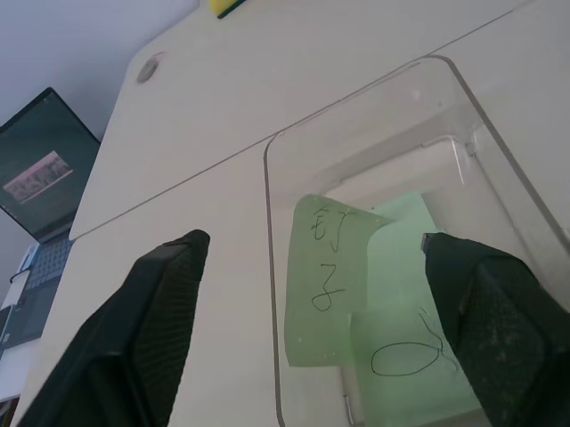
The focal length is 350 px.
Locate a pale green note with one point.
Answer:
(329, 282)

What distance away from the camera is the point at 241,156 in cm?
31.7

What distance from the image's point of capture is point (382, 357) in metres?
0.172

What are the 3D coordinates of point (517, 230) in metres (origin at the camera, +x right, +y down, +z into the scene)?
(0.111, 0.006, 0.166)

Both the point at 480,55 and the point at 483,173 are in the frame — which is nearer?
the point at 483,173

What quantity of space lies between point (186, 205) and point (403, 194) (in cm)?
20.4

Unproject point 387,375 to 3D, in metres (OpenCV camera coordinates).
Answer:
(0.049, 0.076, 0.167)

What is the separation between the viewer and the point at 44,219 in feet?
2.850

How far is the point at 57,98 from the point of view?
2.179 feet

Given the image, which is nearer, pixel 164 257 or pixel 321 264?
pixel 164 257

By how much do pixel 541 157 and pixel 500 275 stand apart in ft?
0.475

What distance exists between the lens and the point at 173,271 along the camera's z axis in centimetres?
7.4

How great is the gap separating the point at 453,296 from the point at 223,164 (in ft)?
0.898

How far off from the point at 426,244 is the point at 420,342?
0.087 metres

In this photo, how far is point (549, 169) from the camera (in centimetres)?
17.0

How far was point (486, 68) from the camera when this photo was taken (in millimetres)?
216

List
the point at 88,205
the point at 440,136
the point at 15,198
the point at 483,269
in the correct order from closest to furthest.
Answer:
the point at 483,269
the point at 440,136
the point at 88,205
the point at 15,198

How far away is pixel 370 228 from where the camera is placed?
203mm
